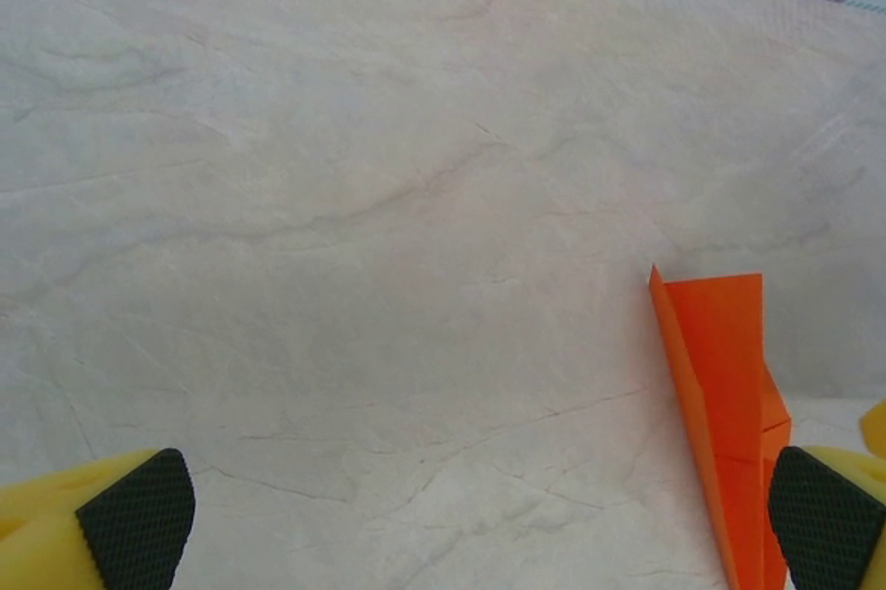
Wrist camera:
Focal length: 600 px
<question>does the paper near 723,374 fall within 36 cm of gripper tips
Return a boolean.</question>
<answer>true</answer>
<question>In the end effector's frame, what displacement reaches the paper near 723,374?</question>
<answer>right: 13.4 cm, down: 12.5 cm, forward: 18.9 cm</answer>
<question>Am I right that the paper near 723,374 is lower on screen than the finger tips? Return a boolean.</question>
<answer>false</answer>
